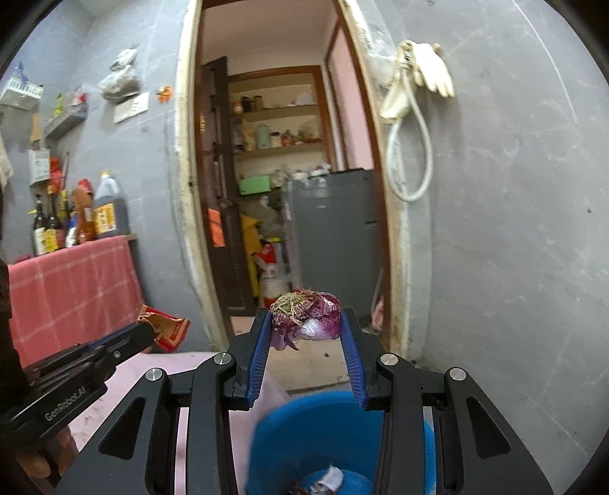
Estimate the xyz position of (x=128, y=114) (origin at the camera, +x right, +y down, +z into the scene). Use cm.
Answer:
(-66.3, -53.2, 58.6)

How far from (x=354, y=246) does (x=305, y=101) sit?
149.1 cm

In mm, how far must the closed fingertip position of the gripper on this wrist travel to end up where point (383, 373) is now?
64

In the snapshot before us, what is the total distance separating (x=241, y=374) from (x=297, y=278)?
1.27 m

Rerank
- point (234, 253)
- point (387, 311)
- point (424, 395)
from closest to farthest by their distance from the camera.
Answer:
point (424, 395) → point (387, 311) → point (234, 253)

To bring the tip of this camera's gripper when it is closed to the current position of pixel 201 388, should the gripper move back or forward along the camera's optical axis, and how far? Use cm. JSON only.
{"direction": "back", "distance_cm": 6.8}

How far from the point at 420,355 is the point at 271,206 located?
1367 mm

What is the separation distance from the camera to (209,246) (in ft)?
2.64

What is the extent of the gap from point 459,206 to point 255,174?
1.70 m

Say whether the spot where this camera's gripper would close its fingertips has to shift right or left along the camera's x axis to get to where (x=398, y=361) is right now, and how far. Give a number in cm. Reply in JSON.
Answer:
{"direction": "right", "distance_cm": 3.4}

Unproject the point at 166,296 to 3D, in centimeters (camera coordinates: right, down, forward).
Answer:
(-49.5, 15.4, 73.9)

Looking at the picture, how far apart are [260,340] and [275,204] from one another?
1623 millimetres

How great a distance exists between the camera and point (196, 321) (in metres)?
0.77

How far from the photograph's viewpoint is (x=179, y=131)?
25.40 inches

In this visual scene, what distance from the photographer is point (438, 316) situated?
29.43 inches

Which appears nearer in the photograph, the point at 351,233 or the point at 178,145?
the point at 178,145

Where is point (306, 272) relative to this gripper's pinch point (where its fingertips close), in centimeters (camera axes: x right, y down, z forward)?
(1.7, 5.3, 101.9)

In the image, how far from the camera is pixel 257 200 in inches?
68.09

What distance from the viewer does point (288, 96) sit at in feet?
6.05

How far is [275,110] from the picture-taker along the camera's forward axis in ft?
5.86

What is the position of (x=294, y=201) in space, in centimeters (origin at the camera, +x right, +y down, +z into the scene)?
(-3.8, -24.2, 107.2)

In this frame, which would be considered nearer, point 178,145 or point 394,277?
point 178,145

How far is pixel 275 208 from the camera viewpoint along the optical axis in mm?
1684

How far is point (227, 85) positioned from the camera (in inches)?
52.35

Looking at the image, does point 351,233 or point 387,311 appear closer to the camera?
point 387,311

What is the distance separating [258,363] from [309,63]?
242.2 cm

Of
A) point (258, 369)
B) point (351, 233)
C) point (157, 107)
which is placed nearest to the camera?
point (258, 369)
